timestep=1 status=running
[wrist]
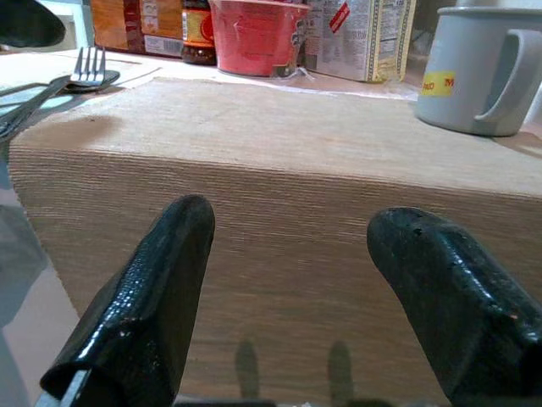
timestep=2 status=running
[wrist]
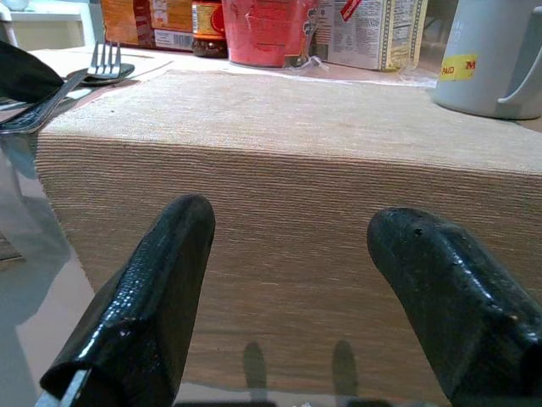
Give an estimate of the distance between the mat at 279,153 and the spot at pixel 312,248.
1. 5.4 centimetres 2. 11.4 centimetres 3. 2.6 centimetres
1
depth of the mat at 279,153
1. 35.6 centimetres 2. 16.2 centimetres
2
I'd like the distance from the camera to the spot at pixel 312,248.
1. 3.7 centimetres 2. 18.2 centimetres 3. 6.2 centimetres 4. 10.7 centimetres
2
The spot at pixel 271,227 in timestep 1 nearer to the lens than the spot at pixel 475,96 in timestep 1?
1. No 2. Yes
2
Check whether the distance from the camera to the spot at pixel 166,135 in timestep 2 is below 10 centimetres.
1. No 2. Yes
1
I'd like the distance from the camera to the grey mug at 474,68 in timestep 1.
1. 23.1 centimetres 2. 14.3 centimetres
1
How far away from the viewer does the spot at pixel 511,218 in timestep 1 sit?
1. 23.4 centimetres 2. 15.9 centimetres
2
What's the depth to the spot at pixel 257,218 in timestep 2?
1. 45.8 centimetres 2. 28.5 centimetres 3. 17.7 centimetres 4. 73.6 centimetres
3
